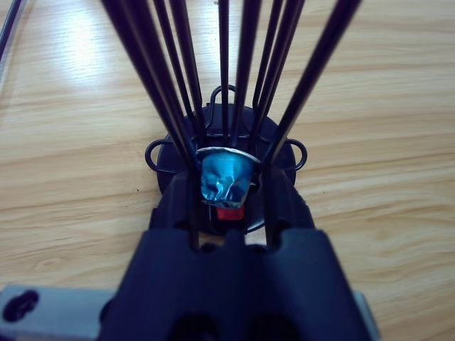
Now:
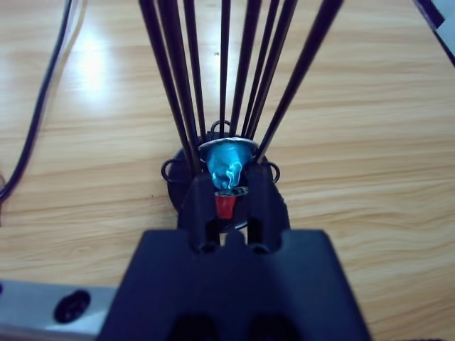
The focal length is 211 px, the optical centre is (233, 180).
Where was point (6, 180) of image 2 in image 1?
out of view
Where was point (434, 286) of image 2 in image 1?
out of view
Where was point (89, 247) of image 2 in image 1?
[59, 259]
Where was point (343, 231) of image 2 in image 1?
[383, 230]
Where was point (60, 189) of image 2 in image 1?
[19, 183]
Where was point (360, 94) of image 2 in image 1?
[399, 56]
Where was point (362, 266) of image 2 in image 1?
[407, 274]
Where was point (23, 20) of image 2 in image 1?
out of view
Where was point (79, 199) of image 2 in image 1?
[43, 197]
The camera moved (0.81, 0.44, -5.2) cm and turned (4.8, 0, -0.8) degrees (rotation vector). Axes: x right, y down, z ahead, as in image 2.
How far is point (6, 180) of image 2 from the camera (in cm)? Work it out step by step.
In image 1: out of view, so can't triangulate
Depth ≈ 20.7 cm
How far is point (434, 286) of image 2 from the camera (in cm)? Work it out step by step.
In image 1: out of view, so can't triangulate
Depth ≈ 20.8 cm
